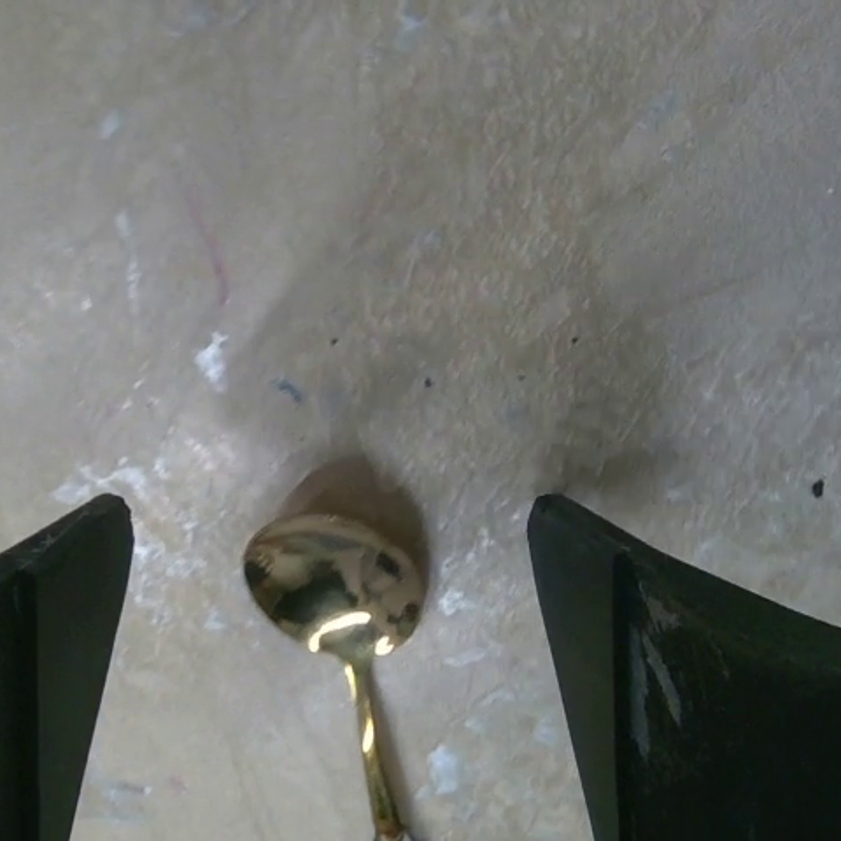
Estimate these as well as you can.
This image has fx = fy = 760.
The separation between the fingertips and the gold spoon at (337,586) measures 2 centimeters.
